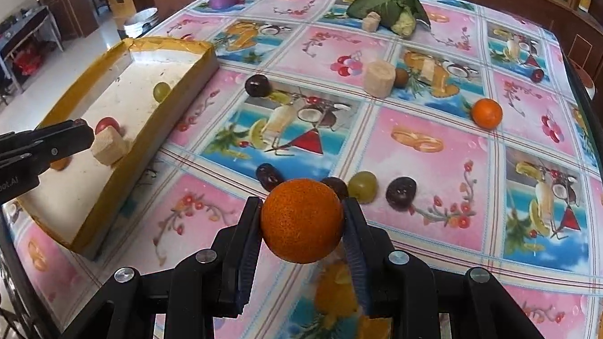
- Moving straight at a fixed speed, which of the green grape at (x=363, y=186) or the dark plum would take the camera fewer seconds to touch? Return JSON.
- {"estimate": "the green grape"}
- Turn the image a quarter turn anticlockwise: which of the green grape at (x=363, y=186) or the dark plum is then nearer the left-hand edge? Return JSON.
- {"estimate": "the dark plum"}
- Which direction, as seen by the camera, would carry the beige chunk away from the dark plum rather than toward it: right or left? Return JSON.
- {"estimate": "right"}
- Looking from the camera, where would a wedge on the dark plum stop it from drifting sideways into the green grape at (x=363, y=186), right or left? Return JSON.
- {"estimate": "right"}
